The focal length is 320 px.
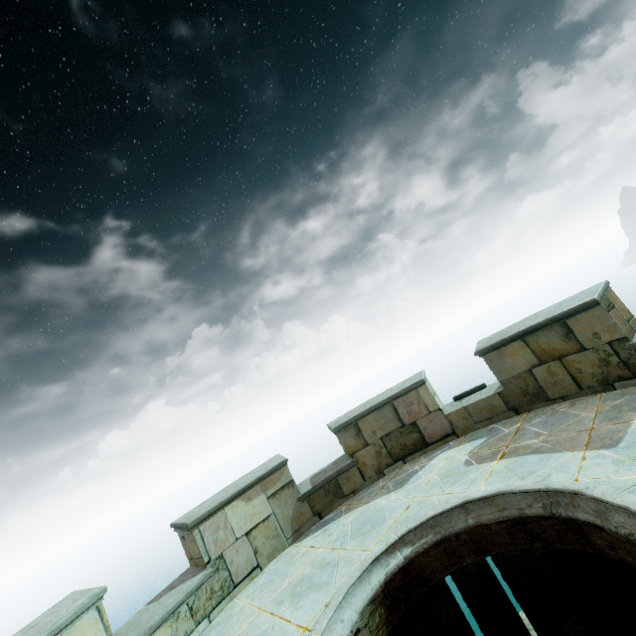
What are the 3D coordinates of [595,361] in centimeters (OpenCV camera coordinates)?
(447, 70, 511)

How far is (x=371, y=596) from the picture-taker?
383 cm

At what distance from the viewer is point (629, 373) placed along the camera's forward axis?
4816 mm

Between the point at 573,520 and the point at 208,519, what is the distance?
17.8ft

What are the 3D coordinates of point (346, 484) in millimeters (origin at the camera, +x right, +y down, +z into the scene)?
(621, 3650, 6973)

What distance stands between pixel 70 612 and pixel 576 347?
8002mm

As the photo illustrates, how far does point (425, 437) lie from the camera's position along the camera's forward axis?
702 centimetres

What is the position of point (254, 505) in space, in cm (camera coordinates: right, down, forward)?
(-124, 369, 627)

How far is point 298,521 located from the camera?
6.46 meters

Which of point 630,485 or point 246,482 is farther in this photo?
point 246,482

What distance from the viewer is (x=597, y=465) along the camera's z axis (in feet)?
11.8

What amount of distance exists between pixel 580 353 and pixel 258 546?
21.8 feet

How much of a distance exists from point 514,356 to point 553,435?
167cm

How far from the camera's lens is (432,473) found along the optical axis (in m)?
5.81

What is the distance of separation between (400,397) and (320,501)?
281 centimetres

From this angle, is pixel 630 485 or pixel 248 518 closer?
pixel 630 485

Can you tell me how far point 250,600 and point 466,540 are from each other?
3451 millimetres

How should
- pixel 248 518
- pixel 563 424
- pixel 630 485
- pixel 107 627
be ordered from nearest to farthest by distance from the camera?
pixel 630 485
pixel 107 627
pixel 563 424
pixel 248 518

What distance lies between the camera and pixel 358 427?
287 inches

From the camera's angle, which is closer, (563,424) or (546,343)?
(563,424)

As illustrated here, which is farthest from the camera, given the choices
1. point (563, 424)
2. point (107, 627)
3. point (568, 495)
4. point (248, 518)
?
point (248, 518)

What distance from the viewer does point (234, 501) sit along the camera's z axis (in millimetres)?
6109

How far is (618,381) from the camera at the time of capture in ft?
16.3
